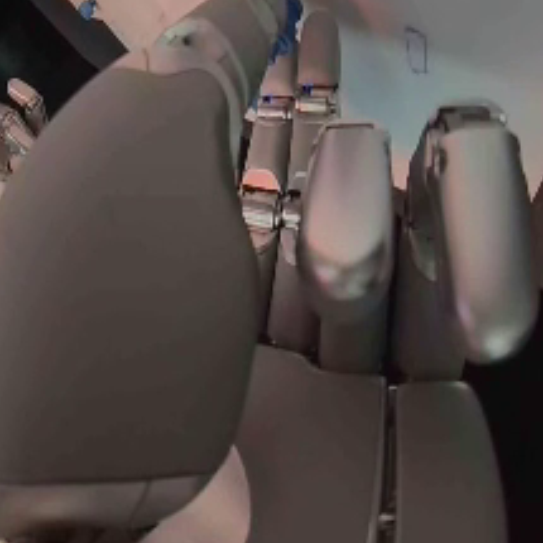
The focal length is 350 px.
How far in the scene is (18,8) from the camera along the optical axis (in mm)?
570

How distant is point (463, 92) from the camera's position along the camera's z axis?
0.118 meters

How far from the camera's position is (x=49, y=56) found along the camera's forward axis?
27.45 inches

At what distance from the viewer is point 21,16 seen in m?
0.585

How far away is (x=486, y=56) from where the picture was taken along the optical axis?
9.8cm

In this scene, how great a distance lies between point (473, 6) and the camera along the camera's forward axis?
8.4cm

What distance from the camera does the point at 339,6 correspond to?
0.383ft

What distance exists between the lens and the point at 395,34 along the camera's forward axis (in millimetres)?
114
